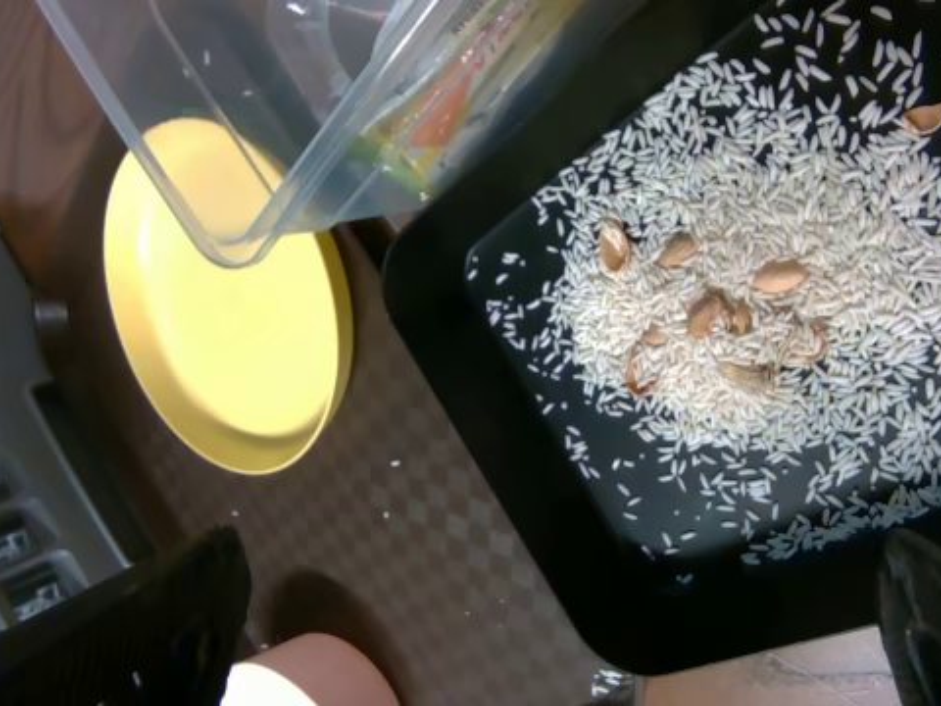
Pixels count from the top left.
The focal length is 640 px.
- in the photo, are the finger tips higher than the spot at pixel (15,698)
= yes
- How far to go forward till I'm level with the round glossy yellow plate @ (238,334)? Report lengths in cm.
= 25.0
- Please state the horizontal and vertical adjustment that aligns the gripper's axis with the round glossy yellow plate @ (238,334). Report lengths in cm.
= 17.6 to the left, then 6.7 down
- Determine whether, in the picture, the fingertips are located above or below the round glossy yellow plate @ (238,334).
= below
